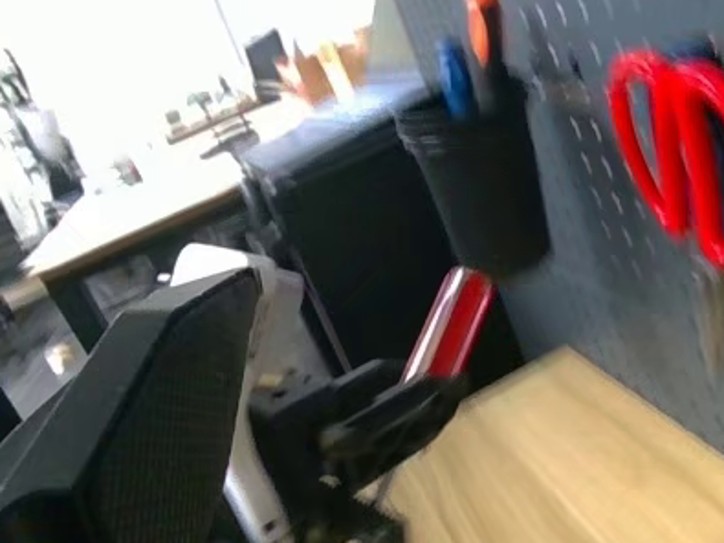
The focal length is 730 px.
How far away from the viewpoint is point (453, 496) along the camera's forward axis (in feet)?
1.785

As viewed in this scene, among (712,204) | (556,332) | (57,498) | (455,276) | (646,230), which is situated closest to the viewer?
(57,498)

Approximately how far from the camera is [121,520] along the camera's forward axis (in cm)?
7.0

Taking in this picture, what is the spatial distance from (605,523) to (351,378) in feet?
0.774

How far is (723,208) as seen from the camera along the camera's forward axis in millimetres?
281

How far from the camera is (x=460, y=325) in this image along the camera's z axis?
325 mm

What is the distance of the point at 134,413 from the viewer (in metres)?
0.073

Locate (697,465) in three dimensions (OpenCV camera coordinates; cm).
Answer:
(21.9, 12.7, 46.1)

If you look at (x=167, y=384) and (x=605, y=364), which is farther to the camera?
(x=605, y=364)

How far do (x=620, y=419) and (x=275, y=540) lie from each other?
36.9 centimetres

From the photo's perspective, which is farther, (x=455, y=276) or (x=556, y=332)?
(x=556, y=332)

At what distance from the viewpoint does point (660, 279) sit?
42.6 cm

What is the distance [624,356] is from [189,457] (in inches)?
20.05

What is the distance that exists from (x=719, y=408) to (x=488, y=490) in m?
0.178

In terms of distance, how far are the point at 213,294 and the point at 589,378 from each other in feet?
1.825

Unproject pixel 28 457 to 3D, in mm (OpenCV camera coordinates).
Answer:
(-29, 16, 68)

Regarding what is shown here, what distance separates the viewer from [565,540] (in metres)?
0.457

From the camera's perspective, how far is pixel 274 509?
0.247m

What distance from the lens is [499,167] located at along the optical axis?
41.5cm

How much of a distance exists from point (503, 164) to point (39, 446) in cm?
37.1

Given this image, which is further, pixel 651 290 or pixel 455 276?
pixel 651 290

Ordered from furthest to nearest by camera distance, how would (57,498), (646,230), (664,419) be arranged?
(664,419) > (646,230) > (57,498)

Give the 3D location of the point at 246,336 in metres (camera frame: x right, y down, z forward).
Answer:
(-0.016, 0.009, 0.103)
